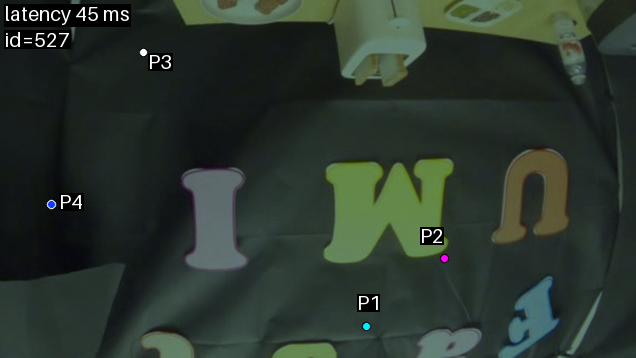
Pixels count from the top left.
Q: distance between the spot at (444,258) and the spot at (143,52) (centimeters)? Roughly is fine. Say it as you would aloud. one hundred eleven centimetres
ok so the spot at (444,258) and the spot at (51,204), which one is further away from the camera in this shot the spot at (444,258)
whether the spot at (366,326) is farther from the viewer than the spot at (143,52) yes
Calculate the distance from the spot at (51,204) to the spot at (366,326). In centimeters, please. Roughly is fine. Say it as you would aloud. ninety-nine centimetres
